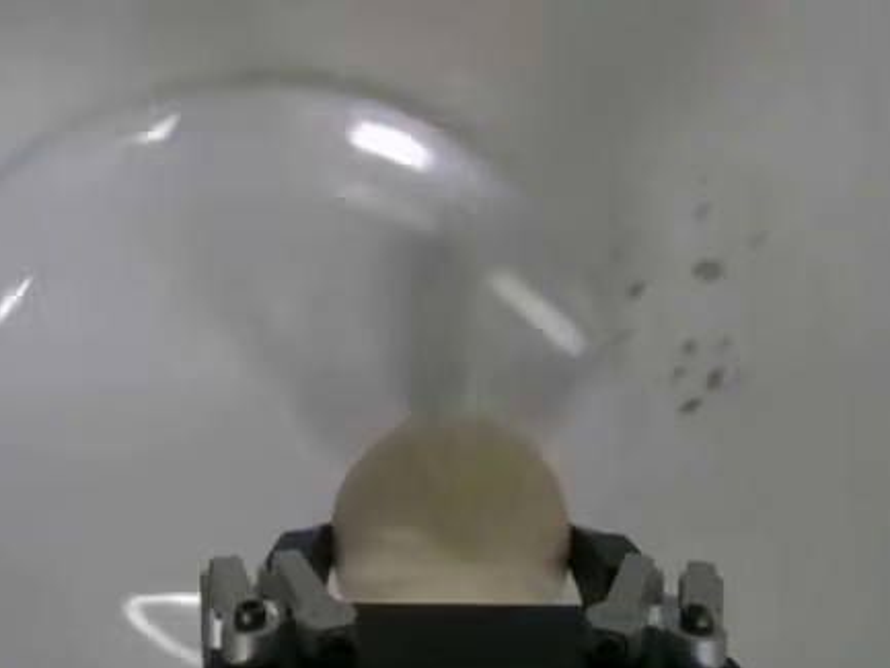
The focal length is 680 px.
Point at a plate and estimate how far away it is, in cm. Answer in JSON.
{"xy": [122, 414], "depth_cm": 30.4}
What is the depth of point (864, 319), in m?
0.351
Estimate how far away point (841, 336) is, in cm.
35.0
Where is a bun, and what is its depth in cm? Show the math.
Position in the image: (449, 508)
Edges: (334, 511), (566, 511)
Size in the image = 566 - 334 = 232 px
Actual size ≈ 7.5 cm
Depth = focal length · actual size / size in the image = 680 · 7.5 / 232 = 22.0 cm
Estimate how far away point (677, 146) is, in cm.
34.4
